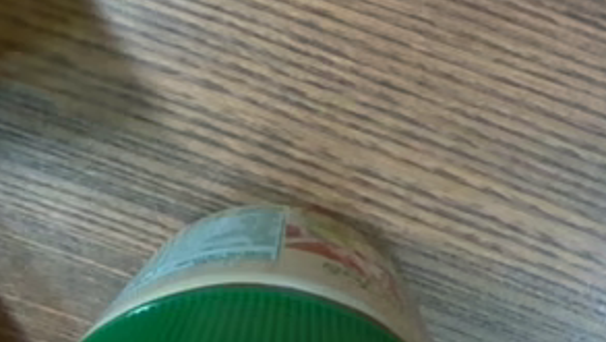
**How far from the camera would you say the surface at (214, 52) is? Tell me briefly.**
About 5.7 in from the camera.

**Find the distance between the surface at (269, 81) and the camera. Tell me briefly.**
Somewhere near 5.8 in.

**depth from camera for the surface at (303, 88)
Tell me briefly.**
5.8 in.

**how far away is the surface at (489, 133) from the camera in this shot
Tell me briefly.**
The surface at (489, 133) sits about 5.8 in away.

**What's the range from the camera to the surface at (305, 44)? Tell me briefly.**
About 5.7 in from the camera.

**What's the distance to the surface at (325, 144) from the camera position? Tell me briefly.**
Close to 5.8 in.

**Find the depth of the surface at (559, 19). Tell me briefly.**
Approximately 5.7 in.

